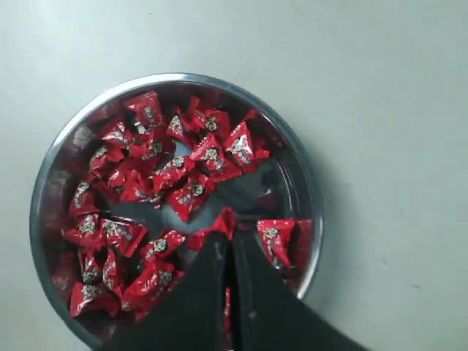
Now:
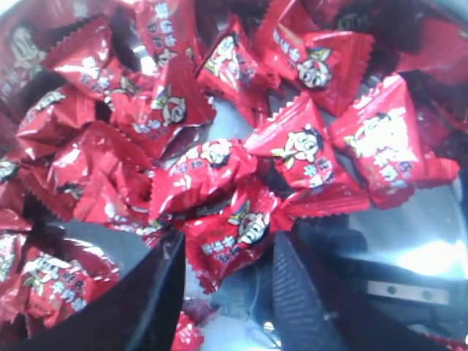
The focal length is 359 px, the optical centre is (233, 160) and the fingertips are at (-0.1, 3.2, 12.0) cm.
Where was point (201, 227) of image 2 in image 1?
[177, 193]
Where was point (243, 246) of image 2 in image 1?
[195, 197]
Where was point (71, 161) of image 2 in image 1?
[116, 176]
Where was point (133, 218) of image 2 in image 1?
[148, 195]
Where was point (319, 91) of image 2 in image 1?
[215, 131]
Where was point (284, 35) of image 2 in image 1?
[197, 113]
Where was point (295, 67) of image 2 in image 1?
[204, 124]
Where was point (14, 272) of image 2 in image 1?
[97, 229]
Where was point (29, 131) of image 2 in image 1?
[96, 167]
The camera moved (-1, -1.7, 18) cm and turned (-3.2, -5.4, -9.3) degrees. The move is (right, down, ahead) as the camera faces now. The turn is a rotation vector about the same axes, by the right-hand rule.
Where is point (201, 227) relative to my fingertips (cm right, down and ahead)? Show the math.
In image 1: (177, 193)
Lens distortion: small
Corrected for the turn = (177, 193) rotated by (3.2, 5.4, 9.3) degrees = (208, 166)
Disparity in y = 166 − 227 = -61 px
Pixels from centre = 166 − 160 = 6 px
Depth = (focal length × move down − pixels from centre × move ahead) / disparity = (359 × (-1.7) − 6 × 18) / (-61) = (-610.3 − 108) / (-61) = -718.3 / (-61) = 11.8 cm
Right of the camera = (x − centre x) × depth / focal length = (201 − 233) × 11.8 / 359 = -1.1 cm
Down from the camera = (y − centre y) × depth / focal length = (227 − 160) × 11.8 / 359 = 2.2 cm
From the fingertips = (right, down, depth) − fingertips = (-1.1, 2.2, 11.8) − (-0.1, 3.2, 12.0) = (-1.0, -1.0, -0.2) cm
Between the fingers? yes
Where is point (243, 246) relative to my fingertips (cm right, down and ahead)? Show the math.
In image 1: (195, 197)
Lens distortion: small
Corrected for the turn = (195, 197) rotated by (3.2, 5.4, 9.3) degrees = (225, 173)
Disparity in y = 173 − 246 = -73 px
Pixels from centre = 173 − 160 = 13 px
Depth = (focal length × move down − pixels from centre × move ahead) / disparity = (359 × (-1.7) − 13 × 18) / (-73) = (-610.3 − 234) / (-73) = -844.3 / (-73) = 11.6 cm
Right of the camera = (x − centre x) × depth / focal length = (243 − 233) × 11.6 / 359 = 0.3 cm
Down from the camera = (y − centre y) × depth / focal length = (246 − 160) × 11.6 / 359 = 2.8 cm
From the fingertips = (right, down, depth) − fingertips = (0.3, 2.8, 11.6) − (-0.1, 3.2, 12.0) = (0.4, -0.4, -0.4) cm
Between the fingers? yes
